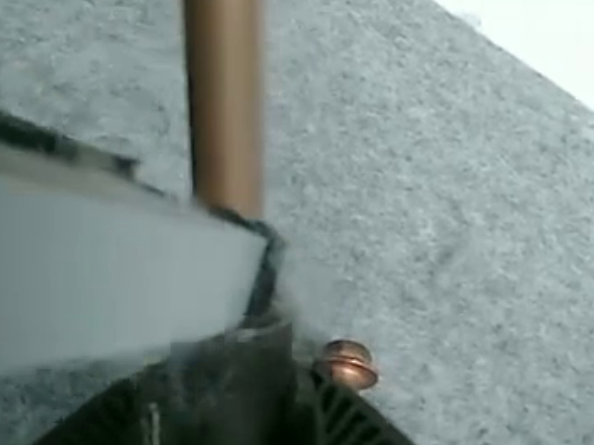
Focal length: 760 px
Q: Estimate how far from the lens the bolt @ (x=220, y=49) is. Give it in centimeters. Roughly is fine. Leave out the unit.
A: 9
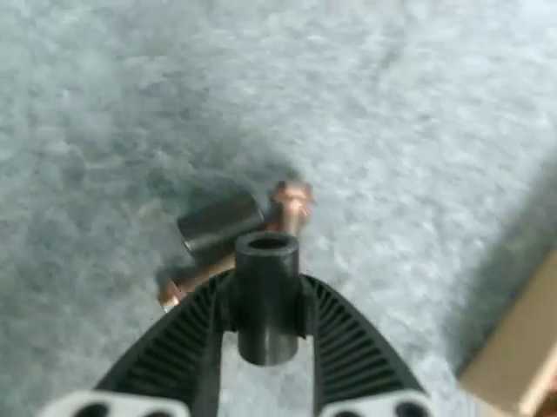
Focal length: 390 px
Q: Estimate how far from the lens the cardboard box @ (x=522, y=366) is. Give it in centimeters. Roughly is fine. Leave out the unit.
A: 15
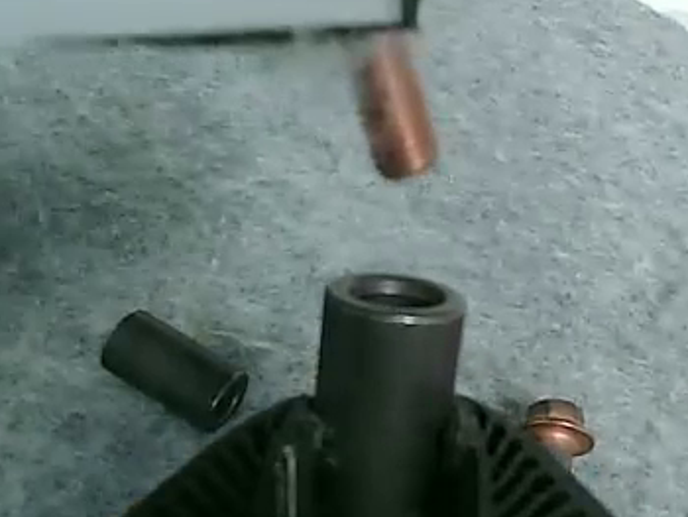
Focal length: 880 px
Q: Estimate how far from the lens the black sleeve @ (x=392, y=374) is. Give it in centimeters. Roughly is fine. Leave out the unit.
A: 12
